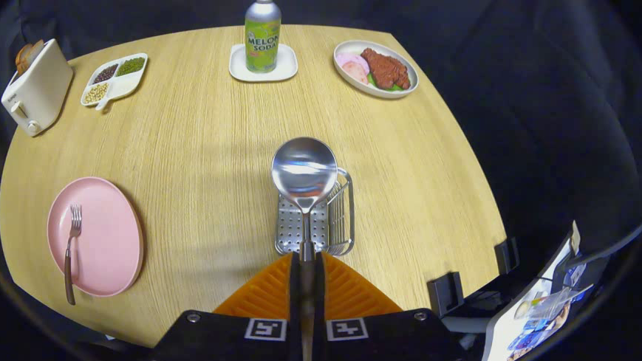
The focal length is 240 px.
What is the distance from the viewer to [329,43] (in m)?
0.527

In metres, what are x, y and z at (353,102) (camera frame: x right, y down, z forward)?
(0.064, -0.172, 0.443)

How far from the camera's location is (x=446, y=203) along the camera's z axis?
1.262 feet

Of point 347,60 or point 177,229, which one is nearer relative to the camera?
point 177,229

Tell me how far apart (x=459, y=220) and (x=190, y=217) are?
1.410 ft

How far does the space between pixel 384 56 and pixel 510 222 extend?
61.4cm

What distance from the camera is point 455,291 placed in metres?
0.298

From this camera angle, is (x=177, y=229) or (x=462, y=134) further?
(x=462, y=134)

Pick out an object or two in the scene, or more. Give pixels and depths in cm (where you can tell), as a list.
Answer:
- wooden table (199,125): 36.0 cm
- white toaster (38,87)
- shiny metal spoon (304,171)
- green soda bottle (262,34): 33.0 cm
- pink plate (114,252): 23.6 cm
- fork (71,243)

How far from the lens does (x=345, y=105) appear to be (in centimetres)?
43.5

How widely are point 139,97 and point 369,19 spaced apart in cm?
70.8

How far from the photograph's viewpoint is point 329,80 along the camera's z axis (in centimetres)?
45.9

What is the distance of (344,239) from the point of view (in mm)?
313

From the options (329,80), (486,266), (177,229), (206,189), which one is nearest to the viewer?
(177,229)

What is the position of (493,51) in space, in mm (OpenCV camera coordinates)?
(479, -380, 437)

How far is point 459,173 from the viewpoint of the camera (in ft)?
1.376

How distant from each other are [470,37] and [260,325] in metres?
0.789

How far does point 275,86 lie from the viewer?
42.8cm
